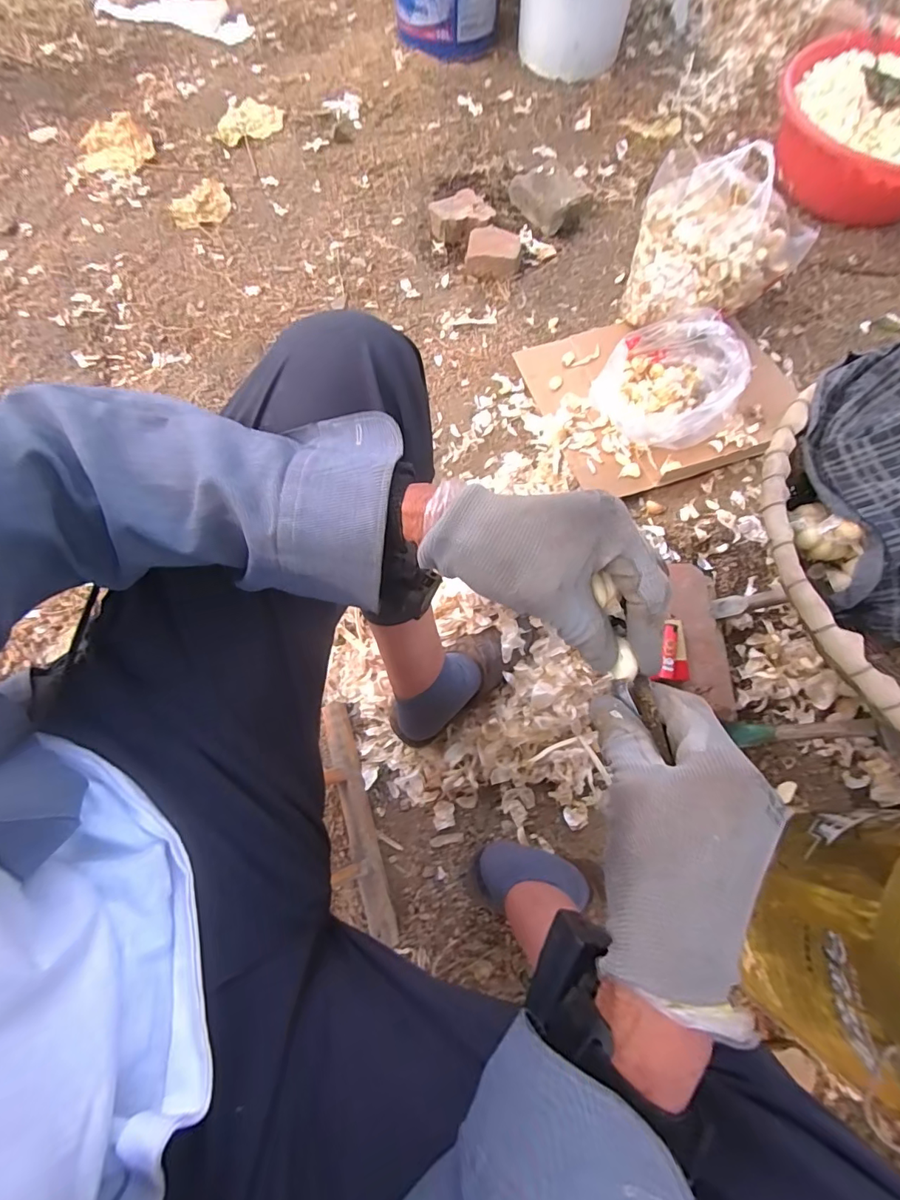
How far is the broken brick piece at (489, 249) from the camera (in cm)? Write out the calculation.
Edges: (465, 253), (521, 253)
Physical size ≈ 12.6 cm
Apparent size = 521 − 465 = 56 px
Focal length ≈ 480 px
Depth = focal length × physical size / apparent size = 480 × 12.6 / 56 = 108.0 cm
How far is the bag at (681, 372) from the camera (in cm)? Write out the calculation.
Edges: (592, 382), (750, 381)
Physical size ≈ 29.4 cm
Apparent size = √((750 − 592)² + (382 − 381)²) = 158 px
Depth = focal length × physical size / apparent size = 480 × 29.4 / 158 = 89.3 cm
